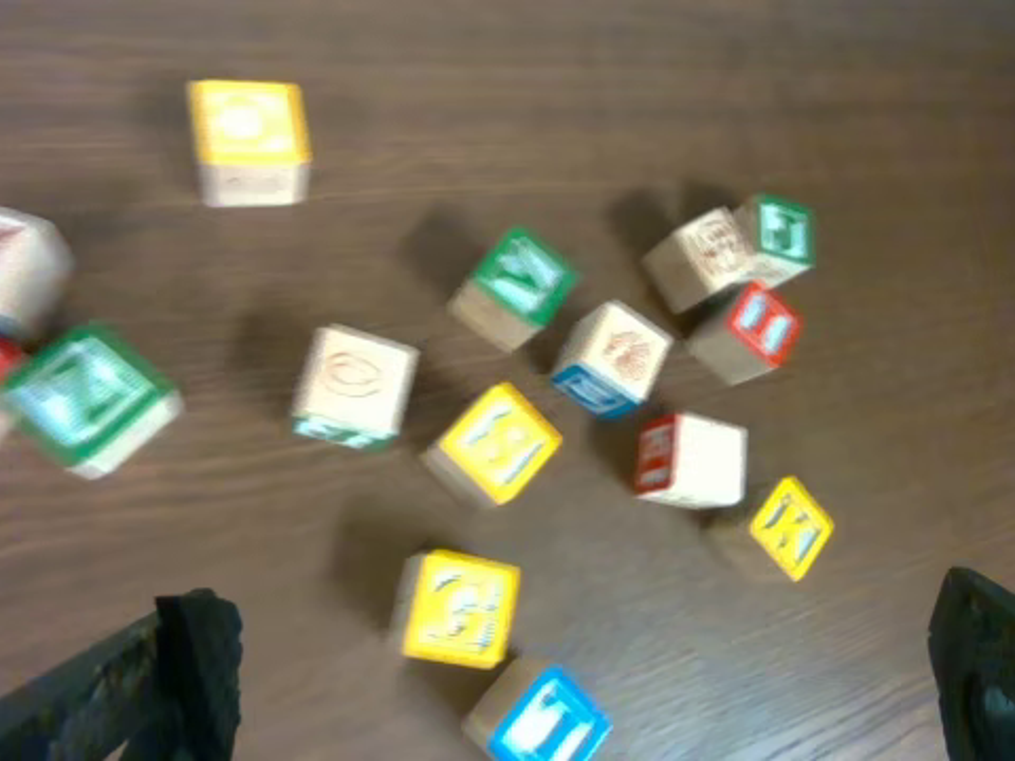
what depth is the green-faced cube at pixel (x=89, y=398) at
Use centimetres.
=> ~18.9 cm
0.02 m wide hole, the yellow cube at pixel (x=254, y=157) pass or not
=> No
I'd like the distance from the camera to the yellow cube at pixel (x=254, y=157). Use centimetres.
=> ~22.5 cm
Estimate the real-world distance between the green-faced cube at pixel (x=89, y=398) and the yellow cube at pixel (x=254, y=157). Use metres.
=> ~0.091 m
